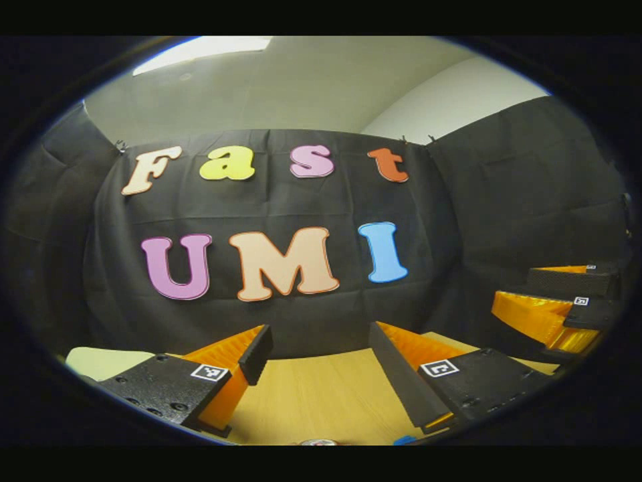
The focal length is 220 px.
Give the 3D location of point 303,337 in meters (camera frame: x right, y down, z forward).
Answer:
(-0.061, 0.395, 0.692)

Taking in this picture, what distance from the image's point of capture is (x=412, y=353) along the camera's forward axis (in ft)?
0.301

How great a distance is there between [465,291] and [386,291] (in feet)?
1.381

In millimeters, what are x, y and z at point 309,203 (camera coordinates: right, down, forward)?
(-41, -160, 772)

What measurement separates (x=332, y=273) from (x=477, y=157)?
2.793 ft

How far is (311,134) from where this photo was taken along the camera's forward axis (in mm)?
893

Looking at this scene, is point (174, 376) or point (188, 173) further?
point (188, 173)

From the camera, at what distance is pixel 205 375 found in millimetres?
62

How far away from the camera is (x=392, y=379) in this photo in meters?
0.091

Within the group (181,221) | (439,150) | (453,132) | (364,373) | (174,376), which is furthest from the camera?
(439,150)

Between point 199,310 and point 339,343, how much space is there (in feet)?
1.763

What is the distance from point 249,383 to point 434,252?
90.6 centimetres

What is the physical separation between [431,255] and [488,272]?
0.277 m

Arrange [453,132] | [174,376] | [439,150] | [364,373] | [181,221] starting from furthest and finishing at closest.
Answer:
1. [439,150]
2. [453,132]
3. [181,221]
4. [364,373]
5. [174,376]

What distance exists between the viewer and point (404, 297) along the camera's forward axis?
29.92 inches

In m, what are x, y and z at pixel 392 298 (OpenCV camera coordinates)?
(0.277, 0.252, 0.750)

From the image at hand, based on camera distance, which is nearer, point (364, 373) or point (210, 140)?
point (364, 373)

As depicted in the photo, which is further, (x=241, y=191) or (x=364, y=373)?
(x=241, y=191)

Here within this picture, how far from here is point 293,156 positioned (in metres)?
0.837

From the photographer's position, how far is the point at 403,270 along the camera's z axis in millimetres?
774

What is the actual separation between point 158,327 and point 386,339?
3.006 ft

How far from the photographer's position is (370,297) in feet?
2.406

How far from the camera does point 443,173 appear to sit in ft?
3.062
